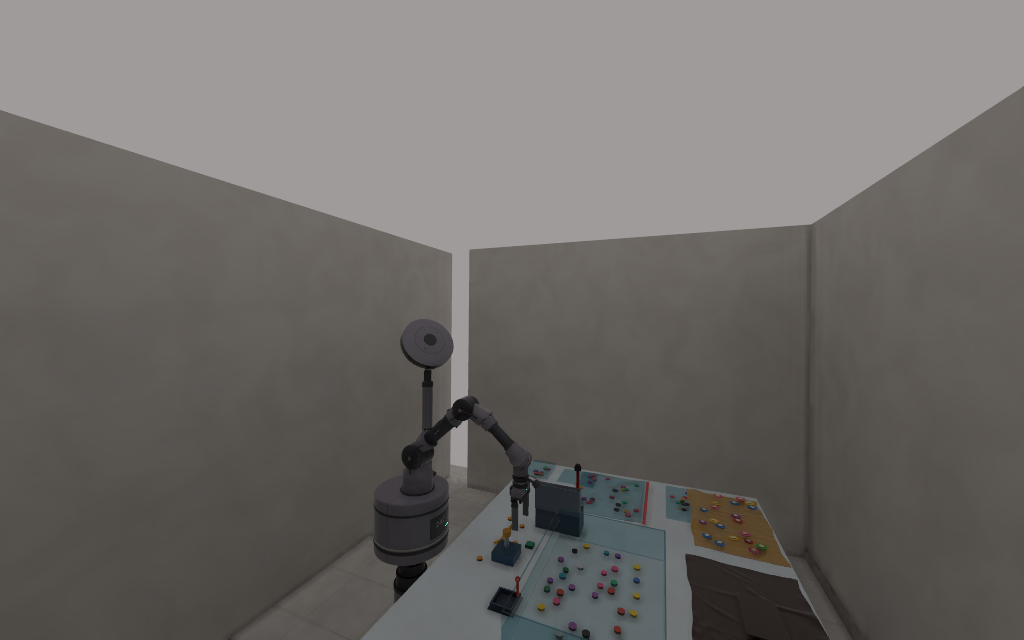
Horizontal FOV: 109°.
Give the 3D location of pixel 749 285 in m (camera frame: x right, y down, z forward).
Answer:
(1.867, -0.271, 2.869)

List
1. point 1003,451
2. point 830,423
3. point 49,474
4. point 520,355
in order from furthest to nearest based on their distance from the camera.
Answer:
point 520,355 > point 830,423 > point 49,474 > point 1003,451

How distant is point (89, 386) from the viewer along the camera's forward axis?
150.9 centimetres

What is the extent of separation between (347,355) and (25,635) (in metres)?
1.751

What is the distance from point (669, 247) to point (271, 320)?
298.9 cm

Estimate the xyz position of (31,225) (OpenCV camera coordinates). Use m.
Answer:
(-1.799, -0.354, 1.367)

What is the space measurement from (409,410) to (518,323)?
132.3cm

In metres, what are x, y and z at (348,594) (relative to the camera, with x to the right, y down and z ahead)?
(-1.047, 1.757, 2.336)

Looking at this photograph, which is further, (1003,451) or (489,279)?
(489,279)

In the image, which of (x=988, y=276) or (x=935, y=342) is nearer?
(x=988, y=276)

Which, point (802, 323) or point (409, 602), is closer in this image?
point (409, 602)

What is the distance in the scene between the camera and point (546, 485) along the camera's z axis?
1.785 meters

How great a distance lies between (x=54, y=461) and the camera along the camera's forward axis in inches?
56.05

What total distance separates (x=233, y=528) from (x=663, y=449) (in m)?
3.033

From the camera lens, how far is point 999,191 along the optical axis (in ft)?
3.917

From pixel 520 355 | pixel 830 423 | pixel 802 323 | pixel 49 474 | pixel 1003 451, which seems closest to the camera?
pixel 1003 451

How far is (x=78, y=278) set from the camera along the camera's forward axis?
58.17 inches

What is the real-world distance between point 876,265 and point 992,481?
1.095 metres

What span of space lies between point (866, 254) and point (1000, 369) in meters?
1.001

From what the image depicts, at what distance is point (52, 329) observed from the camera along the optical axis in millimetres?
1416

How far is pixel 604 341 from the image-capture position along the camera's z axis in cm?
329.6

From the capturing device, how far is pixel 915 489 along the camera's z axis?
1.575 meters

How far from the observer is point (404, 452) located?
1.673 metres
